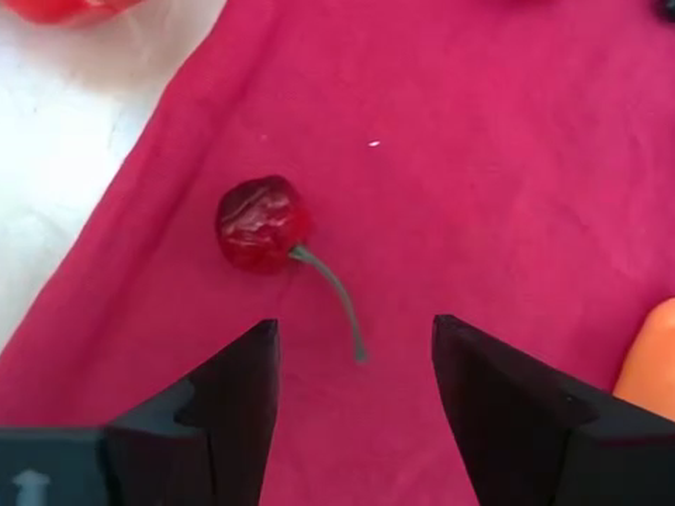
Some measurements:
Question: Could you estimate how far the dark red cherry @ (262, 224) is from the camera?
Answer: 0.109 m.

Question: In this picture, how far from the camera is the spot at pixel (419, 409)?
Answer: 0.131 m.

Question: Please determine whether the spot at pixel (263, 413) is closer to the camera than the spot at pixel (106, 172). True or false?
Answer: True.

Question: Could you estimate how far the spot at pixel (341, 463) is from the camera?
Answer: 0.125 m.

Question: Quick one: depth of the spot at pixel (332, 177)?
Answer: 0.125 m.

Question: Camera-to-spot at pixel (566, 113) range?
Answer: 0.144 m.

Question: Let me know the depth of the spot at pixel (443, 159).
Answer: 0.134 m.

